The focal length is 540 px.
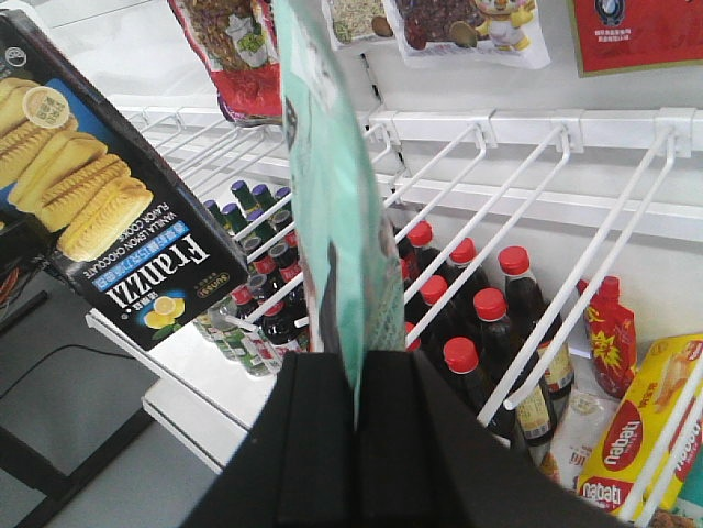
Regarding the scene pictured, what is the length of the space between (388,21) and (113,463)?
158.2cm

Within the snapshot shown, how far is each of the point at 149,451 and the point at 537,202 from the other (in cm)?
142.6

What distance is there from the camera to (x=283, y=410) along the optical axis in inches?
3.55

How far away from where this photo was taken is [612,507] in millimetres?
517

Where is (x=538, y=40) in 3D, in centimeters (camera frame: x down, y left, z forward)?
(-15.0, -13.1, 38.8)

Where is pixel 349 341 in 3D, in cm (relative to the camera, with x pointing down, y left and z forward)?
(1.8, 0.1, 10.3)

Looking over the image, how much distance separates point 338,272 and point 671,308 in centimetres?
60.4

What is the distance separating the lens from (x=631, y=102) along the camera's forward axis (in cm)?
46.8

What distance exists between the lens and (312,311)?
133 millimetres

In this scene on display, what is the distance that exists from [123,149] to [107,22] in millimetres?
884

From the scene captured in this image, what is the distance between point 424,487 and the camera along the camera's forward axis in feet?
0.252

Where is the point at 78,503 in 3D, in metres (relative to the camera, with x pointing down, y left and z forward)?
(0.717, 0.784, 1.526)

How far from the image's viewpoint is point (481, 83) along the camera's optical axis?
0.553 m

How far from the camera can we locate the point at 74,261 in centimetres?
32.1

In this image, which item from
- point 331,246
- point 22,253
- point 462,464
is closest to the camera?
point 462,464

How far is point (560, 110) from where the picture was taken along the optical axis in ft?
1.654

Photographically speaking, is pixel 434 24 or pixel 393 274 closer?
pixel 393 274

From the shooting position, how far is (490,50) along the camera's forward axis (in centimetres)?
40.4

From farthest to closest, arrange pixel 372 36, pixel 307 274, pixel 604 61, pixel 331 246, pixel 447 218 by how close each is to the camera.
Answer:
1. pixel 447 218
2. pixel 372 36
3. pixel 604 61
4. pixel 307 274
5. pixel 331 246

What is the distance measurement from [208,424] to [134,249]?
111.3 cm

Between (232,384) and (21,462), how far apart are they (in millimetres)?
907

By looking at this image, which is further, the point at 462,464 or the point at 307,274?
the point at 307,274

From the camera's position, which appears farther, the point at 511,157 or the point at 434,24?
the point at 511,157
